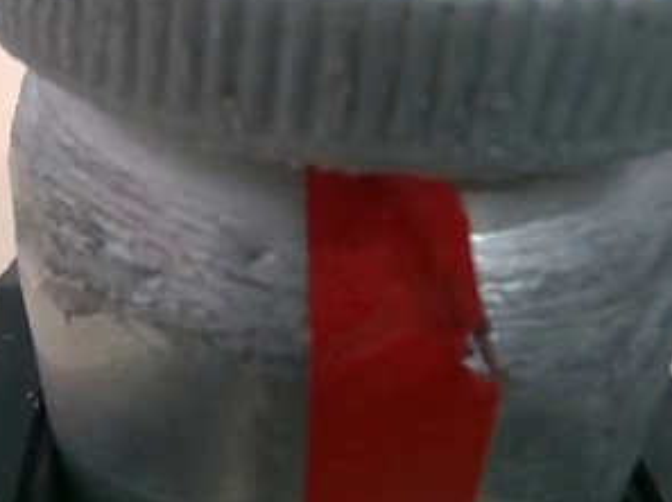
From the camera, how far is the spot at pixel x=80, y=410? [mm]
58 millimetres
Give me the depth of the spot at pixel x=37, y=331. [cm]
6.0 centimetres
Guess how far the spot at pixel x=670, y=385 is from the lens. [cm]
7.4 centimetres
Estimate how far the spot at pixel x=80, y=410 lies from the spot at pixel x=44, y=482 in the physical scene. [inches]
0.3 inches
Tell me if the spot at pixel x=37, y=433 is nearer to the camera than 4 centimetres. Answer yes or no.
No
